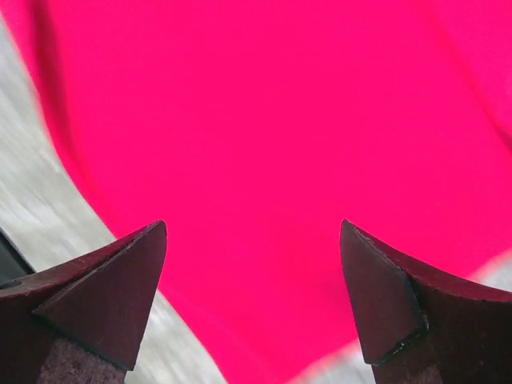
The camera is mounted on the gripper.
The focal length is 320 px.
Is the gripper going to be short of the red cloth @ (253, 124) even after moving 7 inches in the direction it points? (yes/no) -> no
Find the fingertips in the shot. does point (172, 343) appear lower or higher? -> lower
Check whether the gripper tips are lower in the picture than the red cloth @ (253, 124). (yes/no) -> yes
